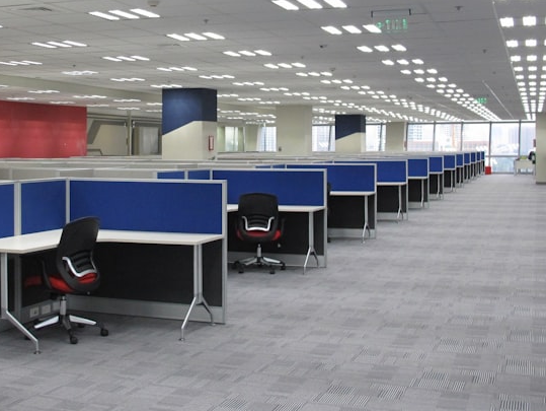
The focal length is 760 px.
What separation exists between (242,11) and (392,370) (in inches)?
197

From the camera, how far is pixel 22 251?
450cm

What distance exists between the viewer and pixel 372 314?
6.21 meters

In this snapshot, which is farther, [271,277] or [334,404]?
[271,277]

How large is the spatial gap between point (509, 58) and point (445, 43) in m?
2.45

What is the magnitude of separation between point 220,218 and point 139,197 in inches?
27.3

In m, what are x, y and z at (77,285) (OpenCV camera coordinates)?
(-1.26, 0.52, 4.86)

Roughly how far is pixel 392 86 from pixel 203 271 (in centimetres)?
1383

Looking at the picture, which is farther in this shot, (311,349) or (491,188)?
(491,188)

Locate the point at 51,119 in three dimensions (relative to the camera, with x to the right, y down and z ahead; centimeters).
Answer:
(-730, -282, 2448)

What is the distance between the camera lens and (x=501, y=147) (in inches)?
1669

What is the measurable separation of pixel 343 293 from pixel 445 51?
6.14 metres

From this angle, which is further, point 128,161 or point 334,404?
point 128,161

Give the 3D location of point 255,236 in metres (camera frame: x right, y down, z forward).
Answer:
(-0.18, 0.31, 7.62)

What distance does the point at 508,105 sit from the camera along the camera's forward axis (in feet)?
85.8

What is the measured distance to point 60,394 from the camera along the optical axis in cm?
403

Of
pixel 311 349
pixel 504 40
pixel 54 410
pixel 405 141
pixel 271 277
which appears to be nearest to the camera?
pixel 54 410

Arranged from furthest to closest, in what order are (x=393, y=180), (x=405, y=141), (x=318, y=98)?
(x=405, y=141) → (x=318, y=98) → (x=393, y=180)

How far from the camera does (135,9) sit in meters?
8.25

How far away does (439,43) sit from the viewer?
10994mm

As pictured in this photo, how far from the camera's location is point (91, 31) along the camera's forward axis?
9.63m

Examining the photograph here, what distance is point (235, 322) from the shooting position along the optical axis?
5826 mm

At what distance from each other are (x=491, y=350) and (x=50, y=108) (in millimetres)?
21495
